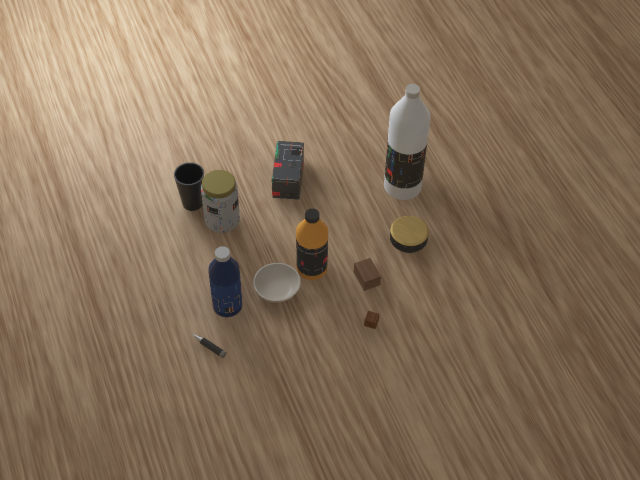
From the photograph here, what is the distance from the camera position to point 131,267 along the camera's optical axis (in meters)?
2.374

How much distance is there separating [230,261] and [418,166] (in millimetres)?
509

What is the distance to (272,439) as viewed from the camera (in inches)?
83.44

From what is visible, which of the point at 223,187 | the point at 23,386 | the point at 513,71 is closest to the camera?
the point at 23,386

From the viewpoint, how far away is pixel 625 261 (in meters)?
2.396

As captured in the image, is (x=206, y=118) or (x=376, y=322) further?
(x=206, y=118)

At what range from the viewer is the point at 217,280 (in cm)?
219.4

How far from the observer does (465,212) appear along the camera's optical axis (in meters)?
2.478

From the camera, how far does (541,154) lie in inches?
102.02

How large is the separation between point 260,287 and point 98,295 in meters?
0.348

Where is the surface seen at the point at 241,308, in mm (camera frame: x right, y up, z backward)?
(-167, -146, -2308)

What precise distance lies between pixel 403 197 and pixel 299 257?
32.5 cm

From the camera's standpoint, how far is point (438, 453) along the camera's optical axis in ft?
6.903

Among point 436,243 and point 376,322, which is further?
point 436,243

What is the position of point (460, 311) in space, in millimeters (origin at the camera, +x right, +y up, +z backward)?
(300, -152, -2310)

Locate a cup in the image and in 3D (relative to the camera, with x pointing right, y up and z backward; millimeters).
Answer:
(189, 185), at (-288, 120, -2389)

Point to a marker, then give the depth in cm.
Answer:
[211,346], 223.3 cm

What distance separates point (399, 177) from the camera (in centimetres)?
244.2

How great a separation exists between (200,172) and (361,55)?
0.618m
